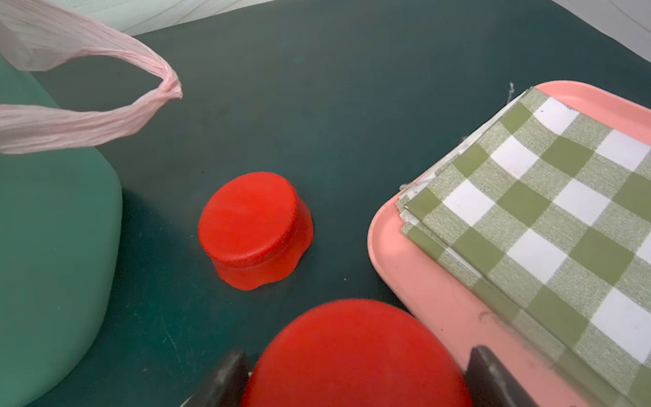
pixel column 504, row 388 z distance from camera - 7.2 centimetres
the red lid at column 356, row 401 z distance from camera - 7.8 centimetres
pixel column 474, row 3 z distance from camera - 37.2 centimetres
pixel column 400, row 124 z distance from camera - 27.9 centimetres
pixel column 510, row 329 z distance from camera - 16.6 centimetres
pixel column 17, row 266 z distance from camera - 17.9 centimetres
